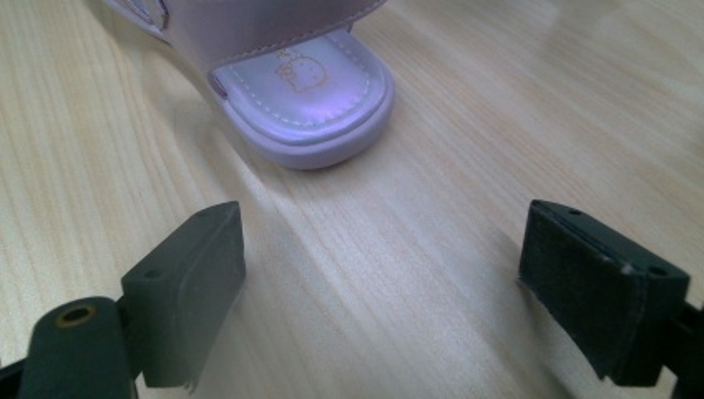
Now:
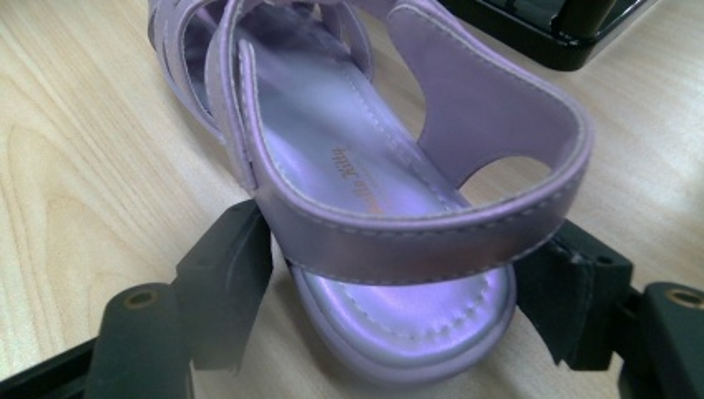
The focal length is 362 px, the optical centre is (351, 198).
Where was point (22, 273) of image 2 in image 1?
[124, 97]
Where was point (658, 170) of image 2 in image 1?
[678, 68]
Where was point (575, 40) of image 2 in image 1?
out of view
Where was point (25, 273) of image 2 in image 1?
[126, 97]
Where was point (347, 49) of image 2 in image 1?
out of view
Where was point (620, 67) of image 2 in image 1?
out of view
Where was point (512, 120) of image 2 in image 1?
out of view
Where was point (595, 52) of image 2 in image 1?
out of view
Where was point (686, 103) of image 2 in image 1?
out of view
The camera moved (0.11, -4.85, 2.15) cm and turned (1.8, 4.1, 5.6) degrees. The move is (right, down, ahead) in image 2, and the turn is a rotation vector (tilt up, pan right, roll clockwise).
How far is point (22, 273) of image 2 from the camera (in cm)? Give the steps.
In image 1: (124, 97)
Lens distortion: small
With the camera's turn undone = (124, 97) rotated by (-1.8, -4.1, -5.6) degrees = (79, 129)
Shift in y = 129 - 273 = -144 px
Pixels from centre = 129 - 198 = -69 px
Depth = (focal length · move down - pixels from centre · move ahead) / shift = (362 · (-4.85) - (-69) · 2.15) / (-144) = (-1755.7 - (-148.35)) / (-144) = -1607.35 / (-144) = 11.2 cm
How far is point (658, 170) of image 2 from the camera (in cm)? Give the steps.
In image 1: (678, 68)
Lens distortion: small
With the camera's turn undone = (678, 68) rotated by (-1.8, -4.1, -5.6) degrees = (618, 60)
Shift in y = 60 - 170 = -110 px
Pixels from centre = 60 - 198 = -138 px
Depth = (focal length · move down - pixels from centre · move ahead) / shift = (362 · (-4.85) - (-138) · 2.15) / (-110) = (-1755.7 - (-296.7)) / (-110) = -1459 / (-110) = 13.3 cm
